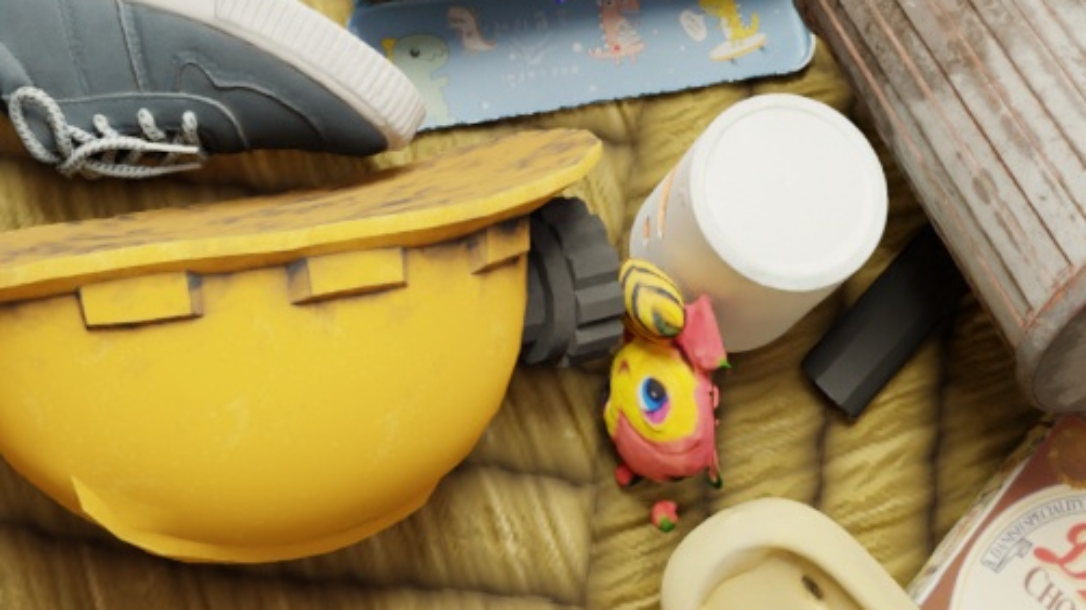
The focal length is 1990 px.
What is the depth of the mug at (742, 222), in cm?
81.1
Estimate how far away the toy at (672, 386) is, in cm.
78.9
